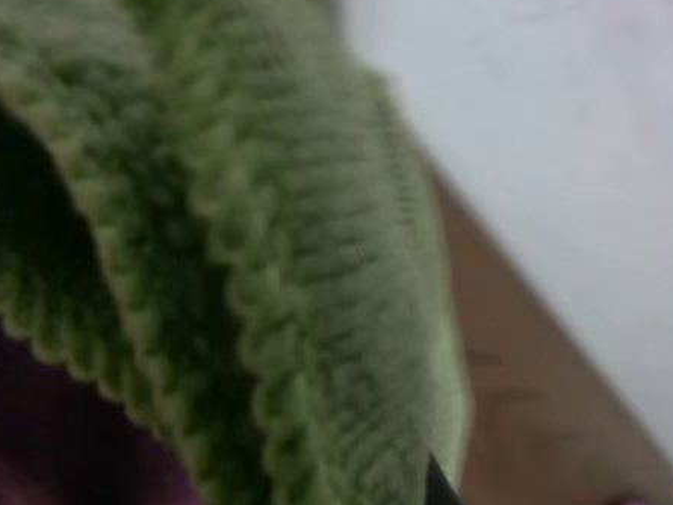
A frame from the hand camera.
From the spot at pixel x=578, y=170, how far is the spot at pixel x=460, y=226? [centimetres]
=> 8.6 centimetres.
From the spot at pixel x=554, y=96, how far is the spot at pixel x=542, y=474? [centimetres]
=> 37.1 centimetres.
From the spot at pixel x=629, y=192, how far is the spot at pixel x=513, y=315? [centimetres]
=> 14.2 centimetres.
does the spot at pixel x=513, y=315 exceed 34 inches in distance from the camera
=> No.
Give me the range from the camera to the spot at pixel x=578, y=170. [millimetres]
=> 305 millimetres.
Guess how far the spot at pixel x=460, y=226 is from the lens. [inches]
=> 13.8 inches.
